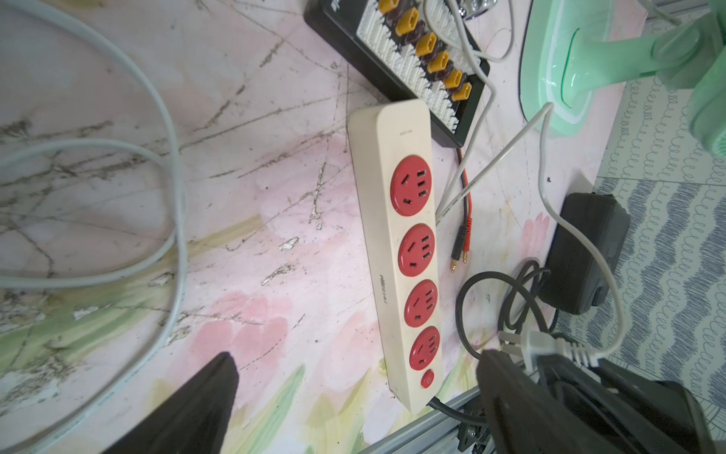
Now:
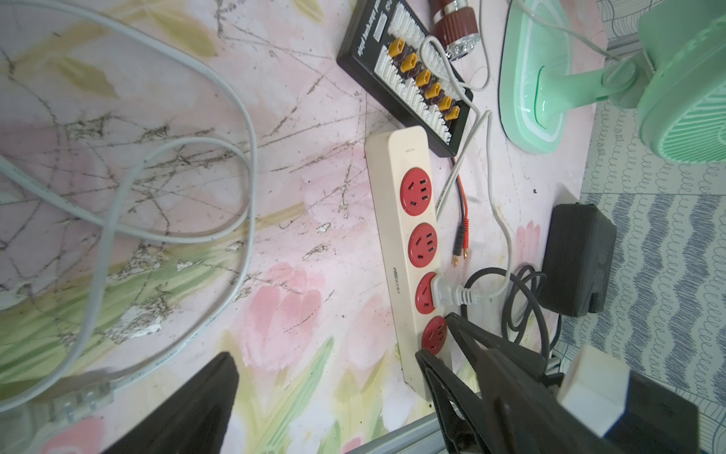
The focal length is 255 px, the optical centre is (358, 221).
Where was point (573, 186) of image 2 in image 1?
[590, 171]
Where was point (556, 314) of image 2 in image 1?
[554, 308]
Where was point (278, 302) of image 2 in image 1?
[230, 338]
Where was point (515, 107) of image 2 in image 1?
[539, 80]
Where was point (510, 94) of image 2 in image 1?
[535, 65]
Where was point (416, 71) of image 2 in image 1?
[417, 35]
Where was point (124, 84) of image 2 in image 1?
out of view
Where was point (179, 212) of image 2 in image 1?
[67, 244]
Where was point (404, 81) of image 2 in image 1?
[400, 48]
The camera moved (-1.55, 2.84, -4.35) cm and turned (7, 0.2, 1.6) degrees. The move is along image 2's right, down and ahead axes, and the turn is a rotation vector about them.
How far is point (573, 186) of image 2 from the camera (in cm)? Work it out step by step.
In image 1: (590, 171)
Lens distortion: small
Without the rotation = (590, 171) rotated by (-7, -0.2, -1.6) degrees = (583, 197)
Parallax in y = 197 - 186 = 11 px
Pixels from centre = 197 - 221 = -24 px
Depth = (focal length * move down - pixels from centre * move ahead) / parallax = (255 * 2.84 - (-24) * (-4.35)) / 11 = (724.2 - 104.4) / 11 = 619.8 / 11 = 56.3 cm
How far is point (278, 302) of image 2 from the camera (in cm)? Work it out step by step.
In image 1: (230, 338)
Lens distortion: small
Without the rotation = (230, 338) rotated by (-7, -0.2, -1.6) degrees = (224, 382)
Parallax in y = 382 - 302 = 80 px
Pixels from centre = 382 - 221 = 161 px
Depth = (focal length * move down - pixels from centre * move ahead) / parallax = (255 * 2.84 - 161 * (-4.35)) / 80 = (724.2 - (-700.35)) / 80 = 1424.55 / 80 = 17.8 cm
